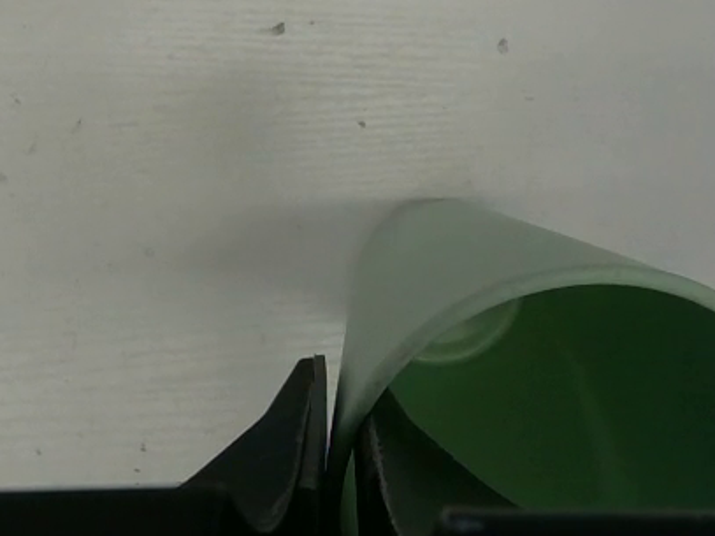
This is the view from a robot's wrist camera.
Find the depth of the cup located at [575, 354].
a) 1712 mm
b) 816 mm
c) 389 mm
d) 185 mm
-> d
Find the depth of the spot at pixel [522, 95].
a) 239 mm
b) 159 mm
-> a
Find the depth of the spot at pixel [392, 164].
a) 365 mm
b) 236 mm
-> b
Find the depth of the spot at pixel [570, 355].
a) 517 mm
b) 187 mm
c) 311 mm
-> b
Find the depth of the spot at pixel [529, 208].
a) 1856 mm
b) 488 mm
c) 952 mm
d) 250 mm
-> d
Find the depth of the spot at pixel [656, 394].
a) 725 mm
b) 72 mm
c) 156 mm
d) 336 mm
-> c
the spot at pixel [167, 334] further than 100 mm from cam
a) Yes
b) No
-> a
